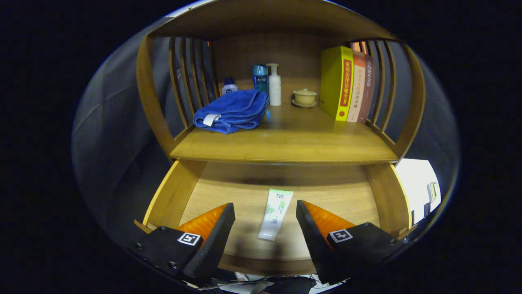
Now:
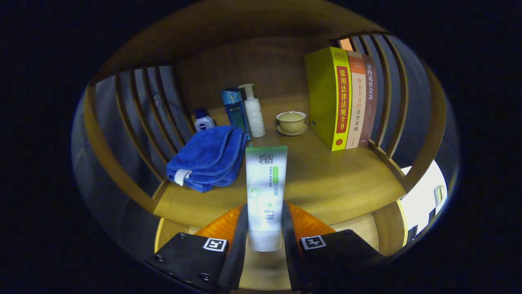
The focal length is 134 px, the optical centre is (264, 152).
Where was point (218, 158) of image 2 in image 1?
[247, 106]
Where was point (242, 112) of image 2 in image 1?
[266, 83]
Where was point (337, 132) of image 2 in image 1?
[340, 105]
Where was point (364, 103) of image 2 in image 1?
[363, 87]
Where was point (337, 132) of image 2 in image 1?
[341, 106]
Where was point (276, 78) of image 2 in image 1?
[297, 64]
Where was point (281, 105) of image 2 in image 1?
[297, 84]
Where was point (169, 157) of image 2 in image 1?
[196, 109]
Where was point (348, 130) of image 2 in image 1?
[349, 105]
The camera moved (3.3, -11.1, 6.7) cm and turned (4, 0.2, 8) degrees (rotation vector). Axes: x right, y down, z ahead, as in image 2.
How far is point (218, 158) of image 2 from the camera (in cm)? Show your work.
In image 1: (247, 106)
Lens distortion: too large to triangulate
Depth by eye ~ 25.2 cm
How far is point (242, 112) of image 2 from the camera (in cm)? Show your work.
In image 1: (266, 83)
Lens distortion: too large to triangulate
Depth by eye ~ 35.5 cm
